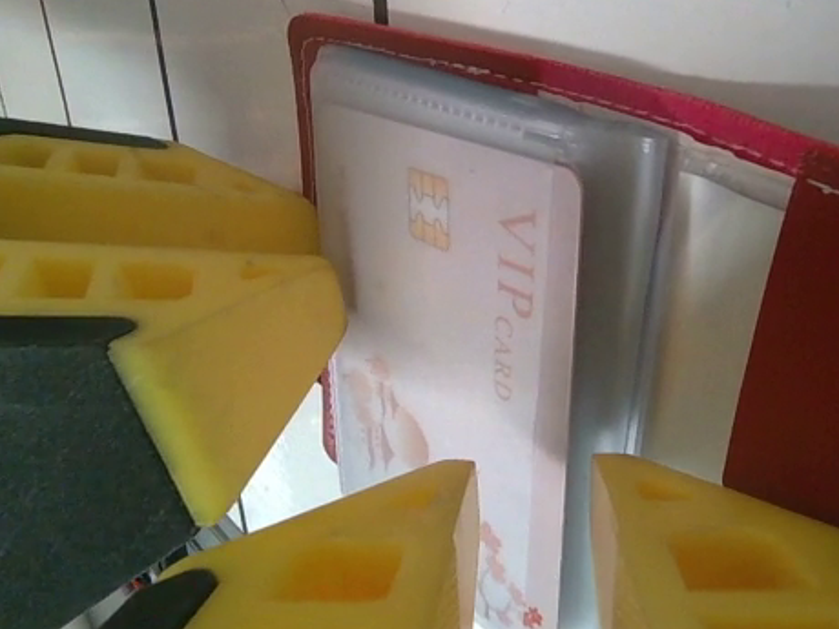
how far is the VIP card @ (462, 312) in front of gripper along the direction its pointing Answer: 2cm
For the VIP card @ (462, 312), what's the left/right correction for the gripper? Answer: left by 1cm
